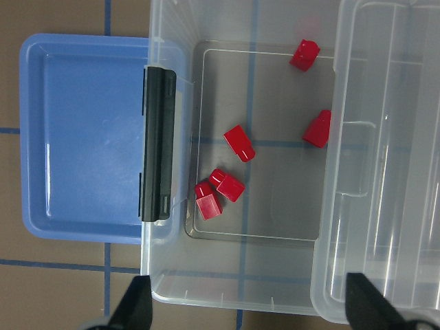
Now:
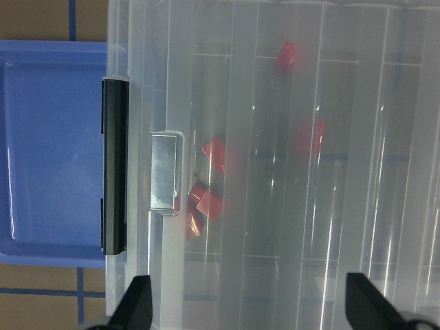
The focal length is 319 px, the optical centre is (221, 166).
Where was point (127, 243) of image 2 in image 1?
[162, 212]
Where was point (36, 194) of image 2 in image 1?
[70, 175]
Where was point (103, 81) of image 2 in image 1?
[145, 68]
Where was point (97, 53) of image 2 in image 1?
[130, 47]
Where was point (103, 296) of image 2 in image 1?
[128, 271]
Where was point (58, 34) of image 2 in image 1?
[94, 29]
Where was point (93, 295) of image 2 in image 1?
[120, 271]
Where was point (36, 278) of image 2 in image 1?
[67, 253]
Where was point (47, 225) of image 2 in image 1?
[79, 204]
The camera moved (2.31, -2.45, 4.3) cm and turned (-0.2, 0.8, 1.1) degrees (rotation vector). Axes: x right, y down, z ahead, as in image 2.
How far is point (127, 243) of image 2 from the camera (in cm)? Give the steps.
Same point in image 1: (162, 212)
Lens distortion: small
Without the rotation = (162, 212) rotated by (0.2, -0.8, -1.1) degrees = (158, 212)
Parallax in x = 158 - 127 = 31 px
Pixels from centre = 158 - 221 = -63 px
Depth = (focal length × move right - pixels from centre × move ahead) / parallax = (319 × 2.31 - (-63) × 4.3) / 31 = (736.89 - (-270.9)) / 31 = 1007.79 / 31 = 32.5 cm
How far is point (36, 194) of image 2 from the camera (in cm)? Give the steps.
Same point in image 1: (70, 175)
Lens distortion: small
Without the rotation = (70, 175) rotated by (0.2, -0.8, -1.1) degrees = (65, 177)
Parallax in x = 65 - 36 = 29 px
Pixels from centre = 65 - 221 = -156 px
Depth = (focal length × move right - pixels from centre × move ahead) / parallax = (319 × 2.31 - (-156) × 4.3) / 29 = (736.89 - (-670.8)) / 29 = 1407.69 / 29 = 48.5 cm
